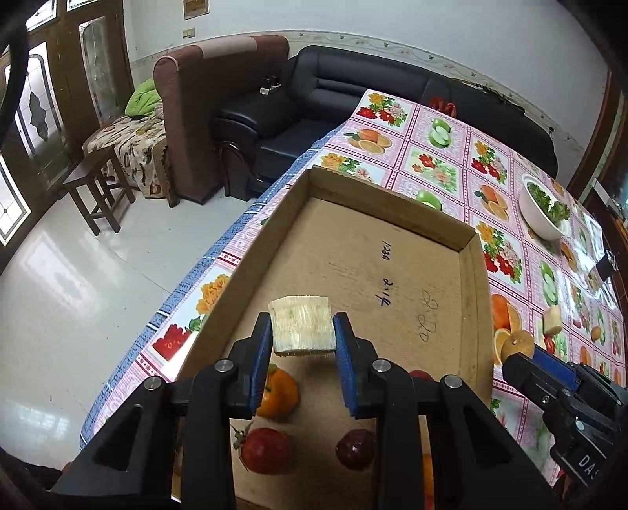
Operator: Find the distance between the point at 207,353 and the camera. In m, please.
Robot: about 0.143 m
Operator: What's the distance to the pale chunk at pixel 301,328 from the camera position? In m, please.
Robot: about 0.105 m
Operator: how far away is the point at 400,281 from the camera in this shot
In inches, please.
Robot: about 8.3 in
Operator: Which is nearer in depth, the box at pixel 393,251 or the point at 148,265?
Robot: the box at pixel 393,251
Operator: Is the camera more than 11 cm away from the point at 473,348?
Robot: yes
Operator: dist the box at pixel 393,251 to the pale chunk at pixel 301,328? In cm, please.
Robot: about 16.0 cm
